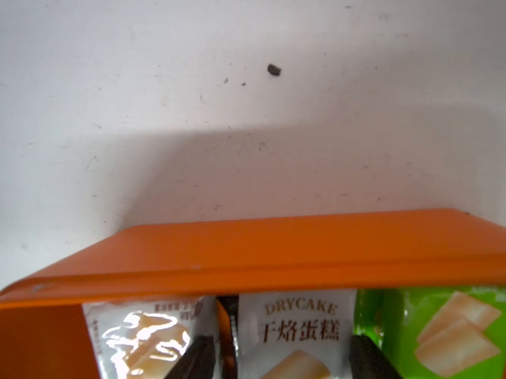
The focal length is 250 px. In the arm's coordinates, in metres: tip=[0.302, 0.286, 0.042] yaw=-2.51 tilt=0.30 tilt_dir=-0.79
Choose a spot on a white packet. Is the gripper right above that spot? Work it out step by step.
White packet: at (295, 326)
Going straight down, the gripper lands at: (280, 349)
Offset right in the picture ≈ 0.005 m
Offset up in the picture ≈ 0.007 m
Picture right, in the arm's axes = (cos(yaw), sin(yaw)) = (cos(-2.51), sin(-2.51)) = (-0.807, -0.590)
Picture up, in the arm's axes = (-sin(yaw), cos(yaw)) = (0.590, -0.807)
Move = offset right × picture right + offset up × picture up = 0.005 × (-0.807, -0.590) + 0.007 × (0.590, -0.807) = (0.000, -0.009) m
New position = tip + move = (0.302, 0.286) + (0.000, -0.009) = (0.302, 0.277) m
Length of the move = √(0.000² + (-0.009)²) = 0.009 m
Lined up (within 0.02 m)? 0.009 < 0.02, so yes
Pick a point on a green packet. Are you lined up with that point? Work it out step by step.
Green packet: at (448, 327)
Going straight down, the gripper lands at: (280, 349)
Offset right in the picture ≈ 0.061 m
Offset up in the picture ≈ 0.009 m
Picture right, in the arm's axes = (cos(yaw), sin(yaw)) = (cos(-2.51), sin(-2.51)) = (-0.807, -0.590)
Picture up, in the arm's axes = (-sin(yaw), cos(yaw)) = (0.590, -0.807)
Move = offset right × picture right + offset up × picture up = 0.061 × (-0.807, -0.590) + 0.009 × (0.590, -0.807) = (-0.044, -0.043) m
New position = tip + move = (0.302, 0.286) + (-0.044, -0.043) = (0.258, 0.243) m
Length of the move = √((-0.044)² + (-0.043)²) = 0.062 m
Lined up (within 0.02 m)? 0.062 ≥ 0.02, so no
